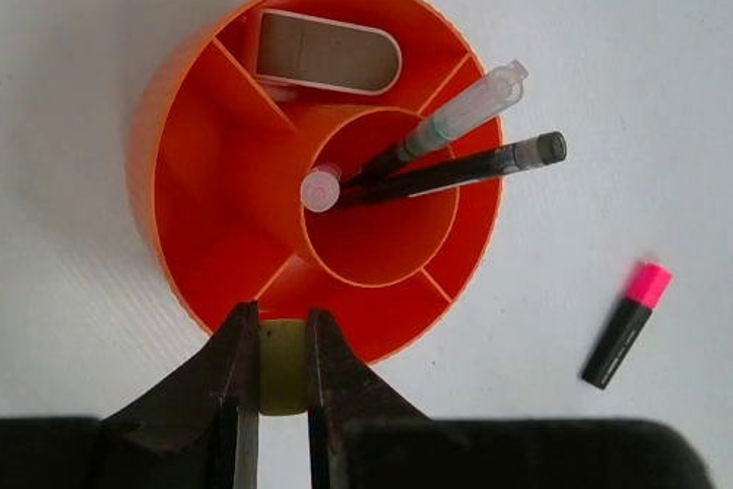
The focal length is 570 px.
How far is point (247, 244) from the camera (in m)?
0.245
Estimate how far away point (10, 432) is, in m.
0.033
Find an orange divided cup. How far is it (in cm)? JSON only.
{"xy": [221, 156], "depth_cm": 25.5}
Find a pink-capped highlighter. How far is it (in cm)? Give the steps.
Pixel: (643, 295)
Endpoints: (592, 383), (659, 266)
Size in the image = sqrt((659 - 592)**2 + (383 - 266)**2) = 135 px
Physical size ~ 10.3 cm
Distance from the camera = focal length * physical size / size in the image = 570 * 10.3 / 135 = 43.5 cm
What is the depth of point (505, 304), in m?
0.389
